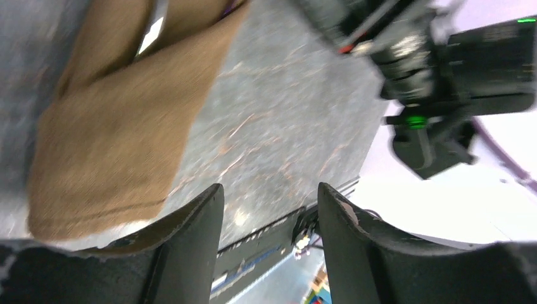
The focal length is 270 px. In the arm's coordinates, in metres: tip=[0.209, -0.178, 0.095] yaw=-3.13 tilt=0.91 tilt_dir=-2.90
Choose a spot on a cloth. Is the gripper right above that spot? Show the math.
Cloth: at (116, 120)
Going straight down, the gripper lands at: (182, 136)
Error right in the picture ≈ -0.035 m
Error up in the picture ≈ 0.032 m
Picture right, in the arm's axes = (cos(yaw), sin(yaw)) = (cos(-3.13), sin(-3.13)) = (-1.000, -0.012)
Picture up, in the arm's axes = (-sin(yaw), cos(yaw)) = (0.012, -1.000)
Move = error right * picture right + error up * picture up = -0.035 * (-1.000, -0.012) + 0.032 * (0.012, -1.000) = (0.035, -0.032) m
Target = tip + move = (0.209, -0.178) + (0.035, -0.032) = (0.244, -0.210) m
Length of the move = sqrt(0.035^2 + (-0.032)^2) = 0.047 m
Lined up (within 0.02 m)? 0.047 >= 0.02, so no
